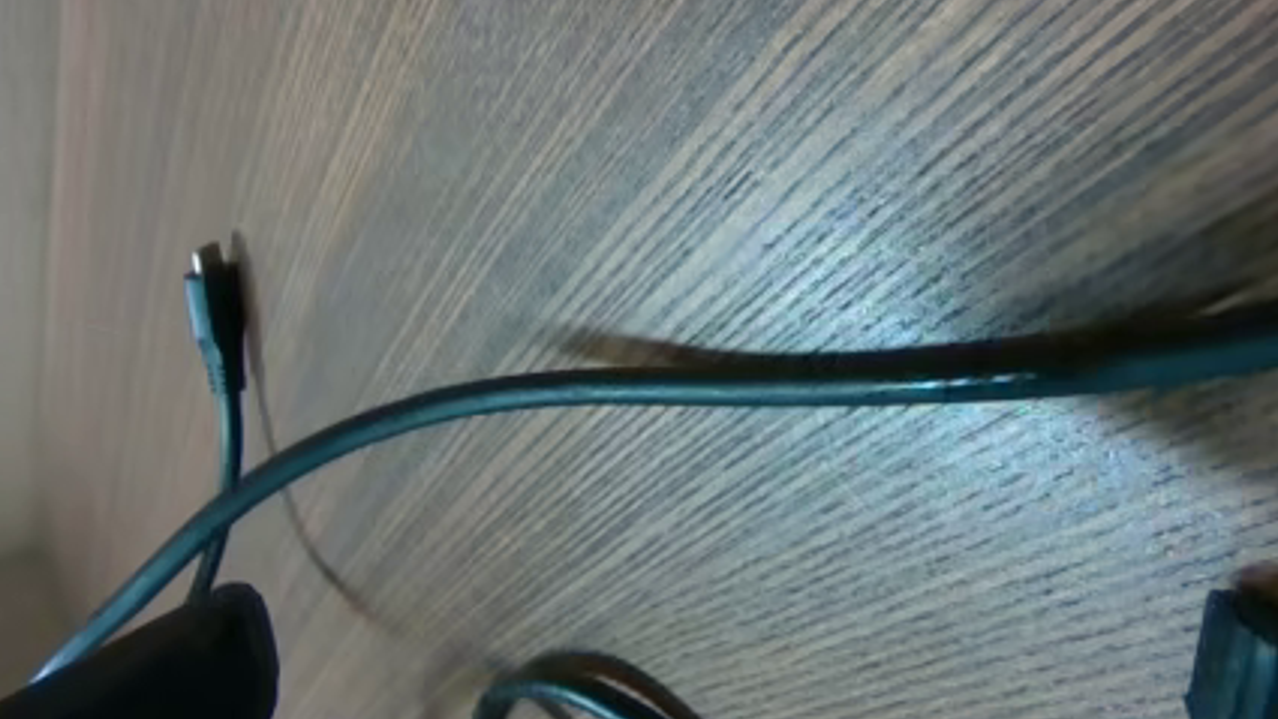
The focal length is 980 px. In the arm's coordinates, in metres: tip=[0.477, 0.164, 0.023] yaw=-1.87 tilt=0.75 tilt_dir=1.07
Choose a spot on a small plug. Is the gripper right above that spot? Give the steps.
Small plug: pixel (215, 302)
Going straight down, the gripper lands at: (943, 505)
Gap right in the picture ≈ -0.240 m
Gap up in the picture ≈ -0.027 m, ignoring height (the point only appears above the landing spot because of the viewpoint)
Picture right, in the arm's axes = (cos(yaw), sin(yaw)) = (cos(-1.87), sin(-1.87)) = (-0.295, -0.956)
Picture up, in the arm's axes = (-sin(yaw), cos(yaw)) = (0.956, -0.295)
Move = gap right · picture right + gap up · picture up = -0.240 · (-0.295, -0.956) + (-0.027) · (0.956, -0.295) = (0.045, 0.237) m
Goal = tip + move = (0.477, 0.164) + (0.045, 0.237) = (0.522, 0.401) m
Distance to move = √(0.045² + 0.237²) = 0.241 m
Lined up (within 0.02 m)? 0.241 ≥ 0.02, so no
